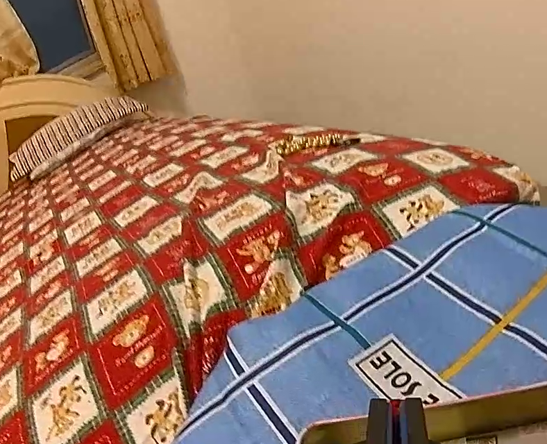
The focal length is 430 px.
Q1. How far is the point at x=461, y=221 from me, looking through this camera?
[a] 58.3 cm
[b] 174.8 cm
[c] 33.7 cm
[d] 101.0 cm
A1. [c]

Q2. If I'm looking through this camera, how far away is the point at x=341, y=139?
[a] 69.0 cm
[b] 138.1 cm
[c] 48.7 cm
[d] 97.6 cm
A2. [a]

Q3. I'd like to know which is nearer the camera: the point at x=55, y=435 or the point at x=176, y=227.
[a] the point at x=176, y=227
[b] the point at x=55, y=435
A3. [b]

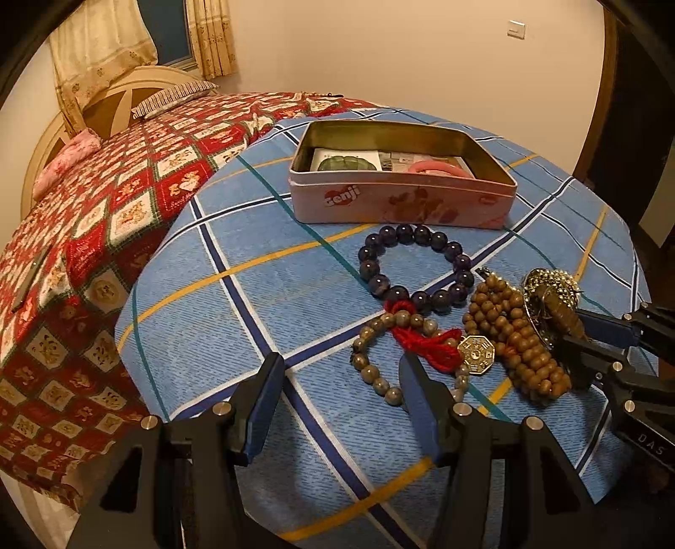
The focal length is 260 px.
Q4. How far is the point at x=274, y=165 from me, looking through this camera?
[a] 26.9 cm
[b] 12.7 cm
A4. [a]

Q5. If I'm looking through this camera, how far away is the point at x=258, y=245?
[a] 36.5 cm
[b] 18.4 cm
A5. [b]

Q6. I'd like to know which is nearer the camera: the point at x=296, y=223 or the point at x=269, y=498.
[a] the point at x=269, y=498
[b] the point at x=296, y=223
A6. [a]

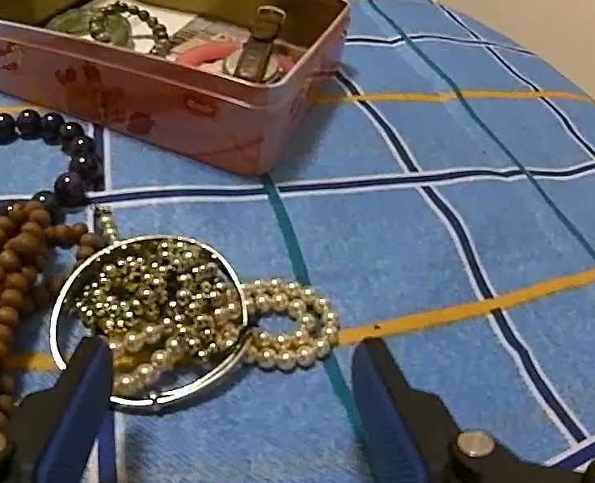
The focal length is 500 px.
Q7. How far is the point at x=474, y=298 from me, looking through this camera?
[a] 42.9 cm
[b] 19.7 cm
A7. [b]

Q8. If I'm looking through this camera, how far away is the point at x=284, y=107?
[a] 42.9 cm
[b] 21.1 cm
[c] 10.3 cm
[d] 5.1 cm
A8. [b]

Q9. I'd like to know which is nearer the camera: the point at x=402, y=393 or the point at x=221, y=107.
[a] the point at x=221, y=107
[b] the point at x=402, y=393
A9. [b]

